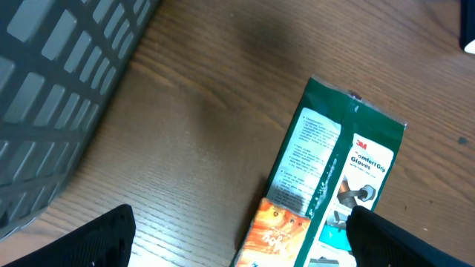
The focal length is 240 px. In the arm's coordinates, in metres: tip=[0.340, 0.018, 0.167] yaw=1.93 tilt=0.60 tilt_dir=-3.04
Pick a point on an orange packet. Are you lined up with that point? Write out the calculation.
Orange packet: pixel (279, 227)
Going straight down, the gripper lands at: (210, 183)
Error right in the image ≈ 0.065 m
Error up in the image ≈ -0.039 m
Image right, in the arm's axes = (cos(yaw), sin(yaw)) = (cos(1.93), sin(1.93)) = (-0.352, 0.936)
Image up, in the arm's axes = (-sin(yaw), cos(yaw)) = (-0.936, -0.352)
Move = error right × image right + error up × image up = 0.065 × (-0.352, 0.936) + (-0.039) × (-0.936, -0.352) = (0.014, 0.075) m
New position = tip + move = (0.340, 0.018) + (0.014, 0.075) = (0.354, 0.093) m
Length of the move = √(0.014² + 0.075²) = 0.076 m
Lined up (within 0.02 m)? 0.076 ≥ 0.02, so no
